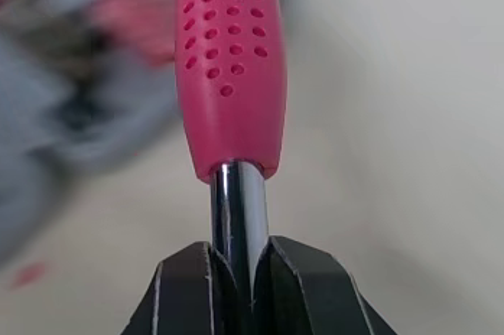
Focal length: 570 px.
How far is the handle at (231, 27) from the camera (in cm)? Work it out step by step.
Real span ~ 2.0 cm
Edges: (176, 32), (278, 23)
Span in the image = sqrt((278 - 176)**2 + (32 - 23)**2) = 102 px
Distance from the camera = focal length * real span / span in the image = 570 * 2.0 / 102 = 11.2 cm
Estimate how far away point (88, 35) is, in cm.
22.6
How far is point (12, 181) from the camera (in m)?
0.198
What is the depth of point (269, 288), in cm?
8.7
